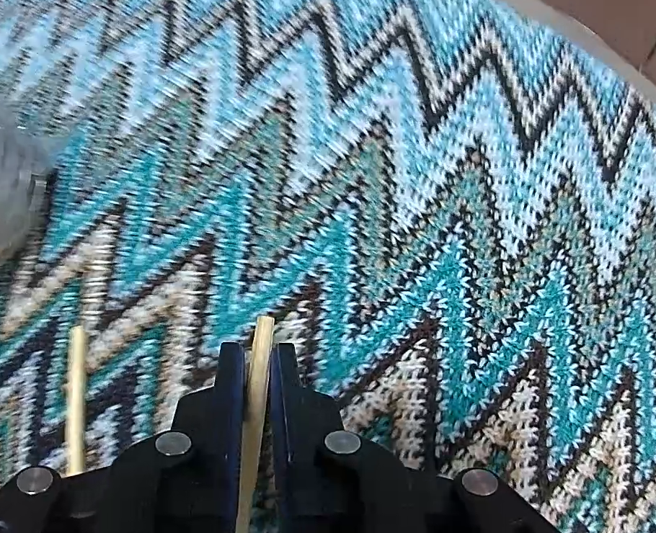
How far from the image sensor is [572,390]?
12.7 cm

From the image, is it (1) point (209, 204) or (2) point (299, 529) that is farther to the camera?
(1) point (209, 204)

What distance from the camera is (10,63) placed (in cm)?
19.2

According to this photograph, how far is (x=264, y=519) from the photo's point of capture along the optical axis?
11.9cm

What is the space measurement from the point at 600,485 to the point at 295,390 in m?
0.112

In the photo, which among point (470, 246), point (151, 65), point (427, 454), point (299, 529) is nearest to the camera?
point (299, 529)

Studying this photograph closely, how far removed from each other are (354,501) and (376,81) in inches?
5.93

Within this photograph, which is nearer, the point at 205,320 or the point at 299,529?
the point at 299,529

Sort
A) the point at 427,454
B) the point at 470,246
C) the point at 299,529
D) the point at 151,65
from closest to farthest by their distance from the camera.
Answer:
the point at 299,529
the point at 427,454
the point at 470,246
the point at 151,65

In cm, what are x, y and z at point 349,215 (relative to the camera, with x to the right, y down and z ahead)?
(0.7, -1.7, 15.1)

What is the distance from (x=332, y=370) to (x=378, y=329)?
0.062ft

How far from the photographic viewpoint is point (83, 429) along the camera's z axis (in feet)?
0.421

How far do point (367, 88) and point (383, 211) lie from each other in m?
0.054

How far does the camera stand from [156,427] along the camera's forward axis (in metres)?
0.129

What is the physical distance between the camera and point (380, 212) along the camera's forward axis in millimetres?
151

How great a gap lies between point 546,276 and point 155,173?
0.148 m

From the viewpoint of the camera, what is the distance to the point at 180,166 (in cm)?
15.9

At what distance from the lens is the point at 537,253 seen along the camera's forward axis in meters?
0.143

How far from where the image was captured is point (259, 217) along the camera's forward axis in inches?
5.95

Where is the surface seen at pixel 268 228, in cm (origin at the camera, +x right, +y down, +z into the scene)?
(-2.0, -1.3, 15.0)

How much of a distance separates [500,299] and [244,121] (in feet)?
0.377

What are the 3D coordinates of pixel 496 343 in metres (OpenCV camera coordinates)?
(0.055, 0.025, 0.134)

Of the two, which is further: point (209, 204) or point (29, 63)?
point (29, 63)
